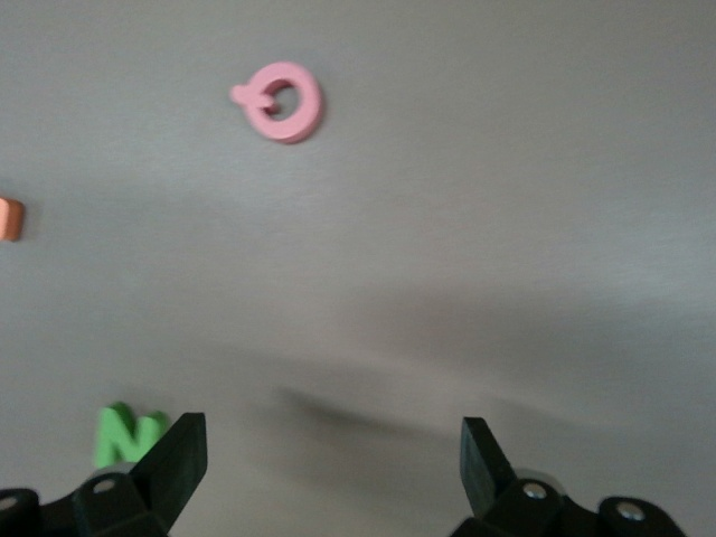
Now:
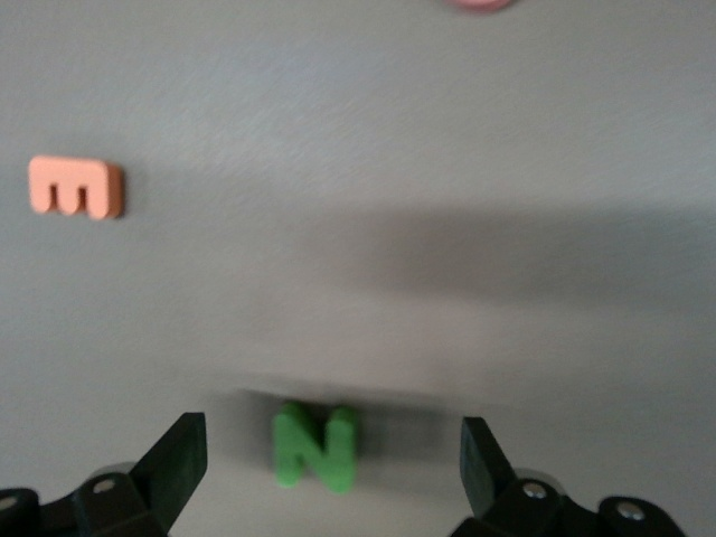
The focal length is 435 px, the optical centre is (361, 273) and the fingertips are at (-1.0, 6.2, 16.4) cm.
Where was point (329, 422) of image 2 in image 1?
[141, 418]
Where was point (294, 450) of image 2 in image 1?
[112, 439]
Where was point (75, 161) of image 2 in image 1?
out of view
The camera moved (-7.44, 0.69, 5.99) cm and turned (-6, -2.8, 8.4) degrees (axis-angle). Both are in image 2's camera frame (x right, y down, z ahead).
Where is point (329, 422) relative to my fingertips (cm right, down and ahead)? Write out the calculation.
Match in image 1: (141, 418)
Lens distortion: small
Corrected for the turn = (141, 418) rotated by (6, 2.8, -8.4) degrees = (192, 394)
Disparity in x = 192 − 329 = -137 px
Pixels from centre = 192 − 361 = -169 px
Depth = (focal length × move right − pixels from centre × move ahead) / disparity = (435 × (-7.44) − (-169) × 5.99) / (-137) = (-3236.4 − (-1012.31)) / (-137) = -2224.09 / (-137) = 16.2 cm
Right of the camera = (x − centre x) × depth / focal length = (329 − 361) × 16.2 / 435 = -1.2 cm
Down from the camera = (y − centre y) × depth / focal length = (422 − 273) × 16.2 / 435 = 5.5 cm
From the fingertips = (right, down, depth) − fingertips = (-1.2, 5.5, 16.2) − (-1.0, 6.2, 16.4) = (-0.2, -0.7, -0.2) cm
Is that point where the fingertips would close? yes
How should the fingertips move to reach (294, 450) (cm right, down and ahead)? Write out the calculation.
Match in image 1: (112, 439)
Lens distortion: small
Corrected for the turn = (112, 439) rotated by (6, 2.8, -8.4) degrees = (170, 416)
Disparity in x = 170 − 294 = -124 px
Pixels from centre = 170 − 361 = -191 px
Depth = (focal length × move right − pixels from centre × move ahead) / disparity = (435 × (-7.44) − (-191) × 5.99) / (-124) = (-3236.4 − (-1144.09)) / (-124) = -2092.31 / (-124) = 16.9 cm
Right of the camera = (x − centre x) × depth / focal length = (294 − 361) × 16.9 / 435 = -2.6 cm
Down from the camera = (y − centre y) × depth / focal length = (450 − 273) × 16.9 / 435 = 6.9 cm
From the fingertips = (right, down, depth) − fingertips = (-2.6, 6.9, 16.9) − (-1.0, 6.2, 16.4) = (-1.6, 0.7, 0.5) cm
Is that point where the fingertips would close? yes
